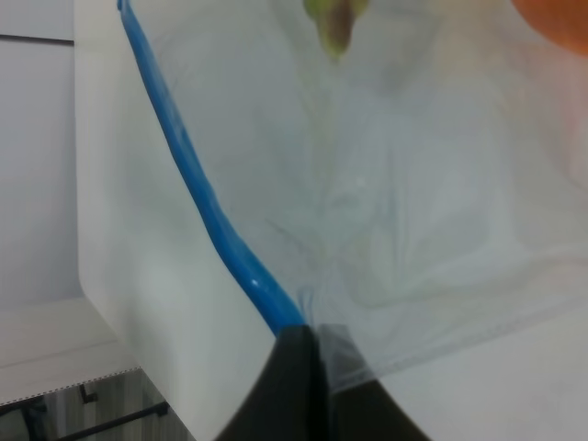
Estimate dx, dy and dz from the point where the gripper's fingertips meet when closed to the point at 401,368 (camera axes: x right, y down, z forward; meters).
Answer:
(0.054, 0.048, 0.181)

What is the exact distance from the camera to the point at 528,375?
24.2cm

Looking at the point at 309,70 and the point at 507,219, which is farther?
the point at 309,70

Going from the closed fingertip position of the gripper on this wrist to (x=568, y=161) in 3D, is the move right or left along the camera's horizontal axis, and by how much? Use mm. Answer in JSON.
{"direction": "right", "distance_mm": 103}

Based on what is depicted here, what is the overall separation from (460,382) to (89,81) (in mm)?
573

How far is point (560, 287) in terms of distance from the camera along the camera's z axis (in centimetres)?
22.7

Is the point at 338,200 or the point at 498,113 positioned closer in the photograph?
the point at 498,113

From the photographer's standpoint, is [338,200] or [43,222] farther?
[43,222]

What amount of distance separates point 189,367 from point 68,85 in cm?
42.3

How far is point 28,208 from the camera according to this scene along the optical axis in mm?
766

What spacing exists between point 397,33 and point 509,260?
0.409 ft

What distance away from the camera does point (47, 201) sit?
0.776 m

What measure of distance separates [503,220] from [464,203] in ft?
0.066

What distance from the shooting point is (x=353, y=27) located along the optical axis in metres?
0.303

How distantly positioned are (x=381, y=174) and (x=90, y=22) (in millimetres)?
493

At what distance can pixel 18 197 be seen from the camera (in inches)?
29.72

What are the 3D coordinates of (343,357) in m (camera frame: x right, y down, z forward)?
(0.009, 0.024, 0.101)

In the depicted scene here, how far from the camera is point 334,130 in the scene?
328mm

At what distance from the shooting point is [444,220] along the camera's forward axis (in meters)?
0.266

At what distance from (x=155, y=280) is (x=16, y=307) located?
0.355 meters

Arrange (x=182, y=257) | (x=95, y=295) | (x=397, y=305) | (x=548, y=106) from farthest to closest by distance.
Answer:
(x=95, y=295) > (x=182, y=257) > (x=397, y=305) > (x=548, y=106)

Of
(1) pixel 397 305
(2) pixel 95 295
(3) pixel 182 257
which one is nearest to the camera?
(1) pixel 397 305

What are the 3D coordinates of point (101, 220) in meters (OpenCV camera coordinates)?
(-0.241, -0.005, 0.703)

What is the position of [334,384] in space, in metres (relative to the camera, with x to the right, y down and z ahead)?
(0.007, 0.027, 0.094)

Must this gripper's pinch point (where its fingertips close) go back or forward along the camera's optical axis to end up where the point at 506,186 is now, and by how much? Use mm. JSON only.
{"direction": "forward", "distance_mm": 119}

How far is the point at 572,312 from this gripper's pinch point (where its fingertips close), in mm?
149

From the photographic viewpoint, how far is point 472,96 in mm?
247
